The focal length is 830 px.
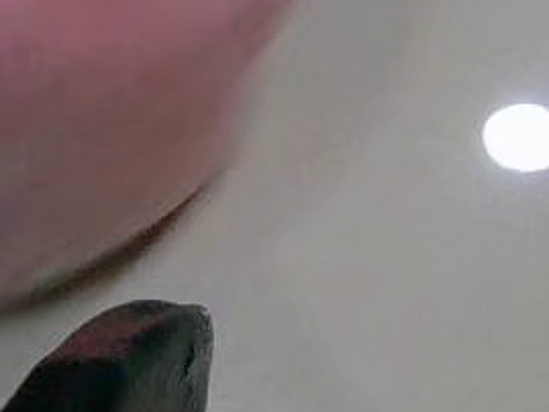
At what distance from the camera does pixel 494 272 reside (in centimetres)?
65.2

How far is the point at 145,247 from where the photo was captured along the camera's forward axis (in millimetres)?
612

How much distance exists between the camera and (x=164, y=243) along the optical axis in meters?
0.614

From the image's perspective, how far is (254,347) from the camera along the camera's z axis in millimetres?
597

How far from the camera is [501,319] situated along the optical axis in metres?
0.635
